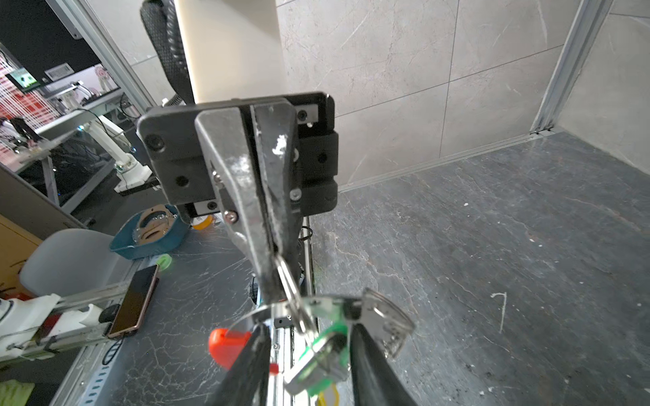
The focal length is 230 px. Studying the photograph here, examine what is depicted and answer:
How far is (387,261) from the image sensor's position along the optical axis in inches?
19.25

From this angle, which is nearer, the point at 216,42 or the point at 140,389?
the point at 216,42

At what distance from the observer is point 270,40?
0.359 feet

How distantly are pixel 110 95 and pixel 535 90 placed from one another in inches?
48.21

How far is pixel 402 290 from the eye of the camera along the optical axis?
44.0 cm

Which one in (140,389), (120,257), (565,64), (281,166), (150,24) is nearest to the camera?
(281,166)

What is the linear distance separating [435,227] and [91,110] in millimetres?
1004

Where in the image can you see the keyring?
(294, 295)

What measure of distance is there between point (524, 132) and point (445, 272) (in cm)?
56.6

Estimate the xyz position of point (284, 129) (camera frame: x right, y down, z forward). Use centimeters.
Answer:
(-1.1, -2.9, 9.7)

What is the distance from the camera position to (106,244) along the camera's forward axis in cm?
91.9

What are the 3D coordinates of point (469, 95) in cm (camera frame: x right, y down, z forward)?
(42.9, -27.1, 61.1)

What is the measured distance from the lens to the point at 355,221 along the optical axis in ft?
1.931

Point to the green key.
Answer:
(323,354)

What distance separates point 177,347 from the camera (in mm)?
485

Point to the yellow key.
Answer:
(328, 398)

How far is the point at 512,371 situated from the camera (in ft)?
1.063

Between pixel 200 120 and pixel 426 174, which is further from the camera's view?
pixel 426 174

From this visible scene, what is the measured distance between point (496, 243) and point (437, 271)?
0.423 ft

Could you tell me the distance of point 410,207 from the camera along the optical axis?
1.874ft
